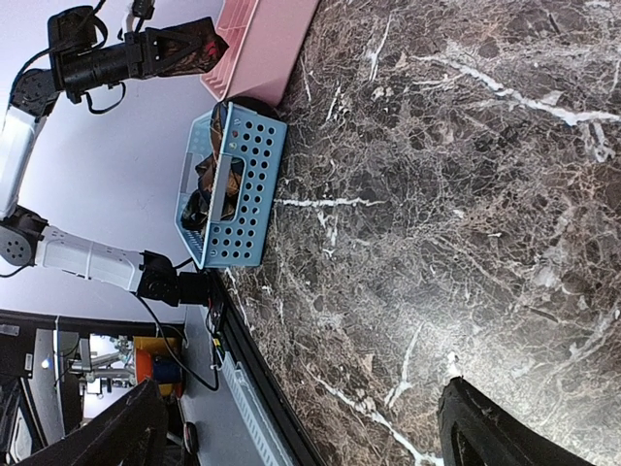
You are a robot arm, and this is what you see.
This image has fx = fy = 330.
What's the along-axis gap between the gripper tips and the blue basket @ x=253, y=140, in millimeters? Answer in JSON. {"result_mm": 339}
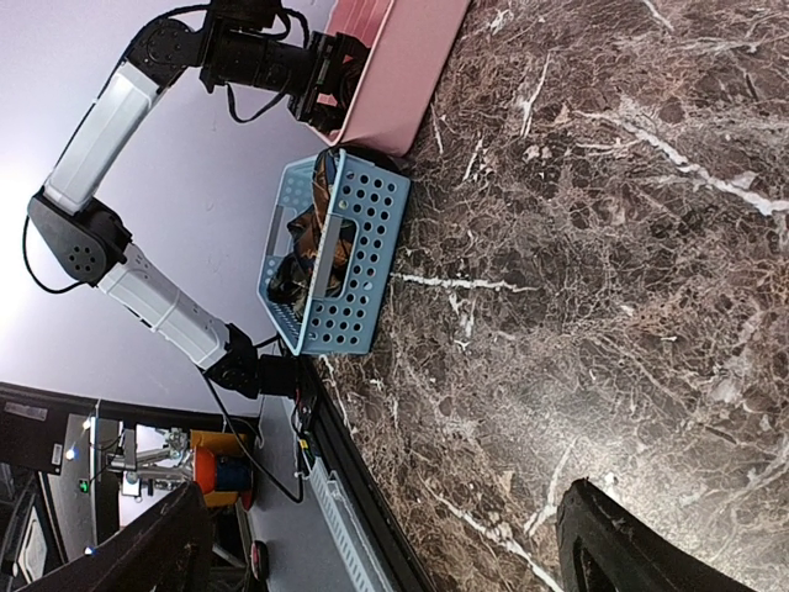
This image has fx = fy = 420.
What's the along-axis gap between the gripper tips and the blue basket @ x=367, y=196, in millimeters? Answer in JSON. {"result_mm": 344}
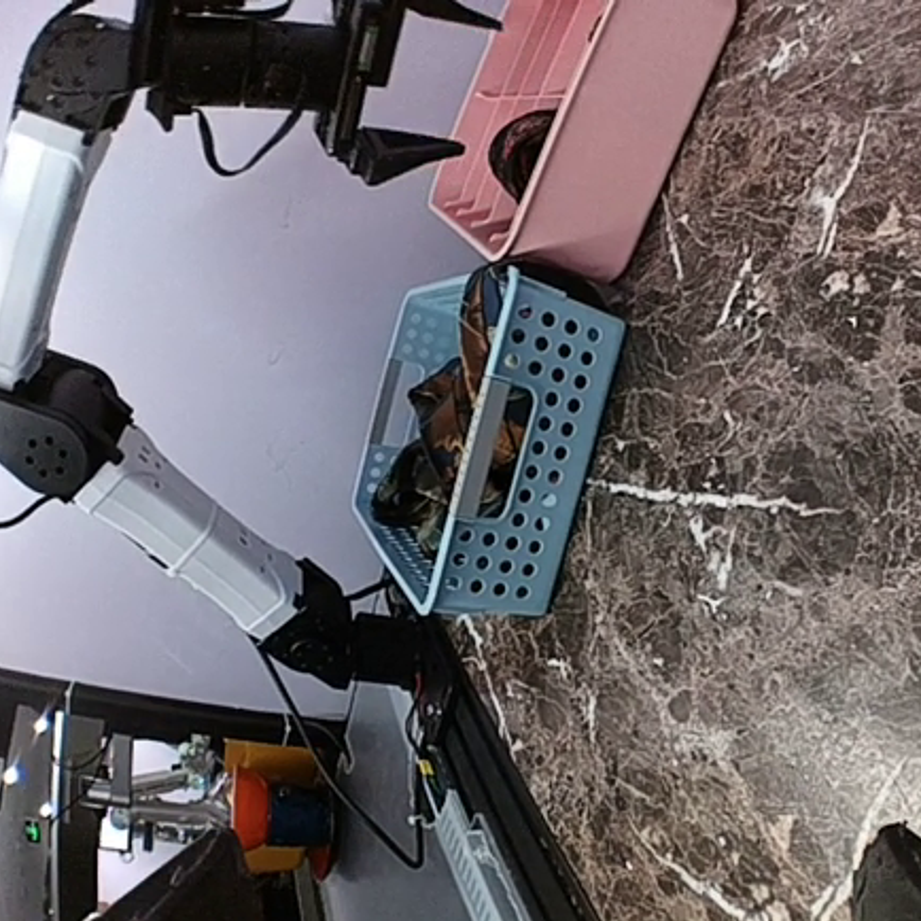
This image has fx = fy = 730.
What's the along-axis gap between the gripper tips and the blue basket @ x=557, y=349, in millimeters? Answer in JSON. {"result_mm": 351}
